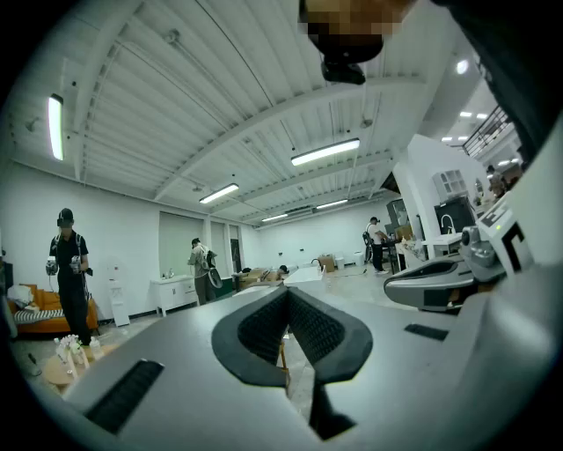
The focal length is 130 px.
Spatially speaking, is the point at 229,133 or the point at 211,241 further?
the point at 211,241

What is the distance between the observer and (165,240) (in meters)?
2.765

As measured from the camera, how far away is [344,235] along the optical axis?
489.1cm

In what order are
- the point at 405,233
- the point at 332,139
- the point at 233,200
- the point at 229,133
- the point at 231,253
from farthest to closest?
the point at 231,253 > the point at 233,200 > the point at 405,233 > the point at 332,139 > the point at 229,133

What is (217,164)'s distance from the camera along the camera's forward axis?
88.89 inches

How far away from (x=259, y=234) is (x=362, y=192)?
4.501 meters

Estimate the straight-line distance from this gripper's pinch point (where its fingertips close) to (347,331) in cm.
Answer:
6.4

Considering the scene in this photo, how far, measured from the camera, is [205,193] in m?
3.173

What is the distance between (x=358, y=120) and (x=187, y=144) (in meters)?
2.687

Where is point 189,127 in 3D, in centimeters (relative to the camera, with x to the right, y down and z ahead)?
(-129.4, -130.7, 133.7)

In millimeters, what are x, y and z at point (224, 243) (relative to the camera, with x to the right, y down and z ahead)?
(-2319, 763, 4825)

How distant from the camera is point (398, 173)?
2.625 meters

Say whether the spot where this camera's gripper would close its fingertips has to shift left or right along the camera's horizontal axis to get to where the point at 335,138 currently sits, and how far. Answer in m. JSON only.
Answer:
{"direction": "right", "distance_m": 0.888}

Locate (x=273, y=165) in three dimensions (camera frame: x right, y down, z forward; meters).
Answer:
(-0.249, -1.211, 2.614)

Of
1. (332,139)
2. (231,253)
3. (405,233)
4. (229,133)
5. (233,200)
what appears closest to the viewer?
(229,133)

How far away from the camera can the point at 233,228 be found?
516.2 centimetres

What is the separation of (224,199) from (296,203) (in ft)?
8.146

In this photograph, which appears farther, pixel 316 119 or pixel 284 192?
pixel 284 192

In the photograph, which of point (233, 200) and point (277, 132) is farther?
point (233, 200)

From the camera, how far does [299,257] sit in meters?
5.237

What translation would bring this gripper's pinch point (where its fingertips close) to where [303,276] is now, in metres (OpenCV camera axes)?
(0.357, 1.022, 2.499)

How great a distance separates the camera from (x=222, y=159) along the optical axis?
7.116 feet

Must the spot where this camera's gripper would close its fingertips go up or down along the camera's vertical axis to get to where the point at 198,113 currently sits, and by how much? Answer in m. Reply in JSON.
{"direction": "up", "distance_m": 1.424}

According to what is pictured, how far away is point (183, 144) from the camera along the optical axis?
1.578 meters

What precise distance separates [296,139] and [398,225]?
3815mm

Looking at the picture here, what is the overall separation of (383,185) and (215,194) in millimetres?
5252

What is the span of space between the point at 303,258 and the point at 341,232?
5.879 ft
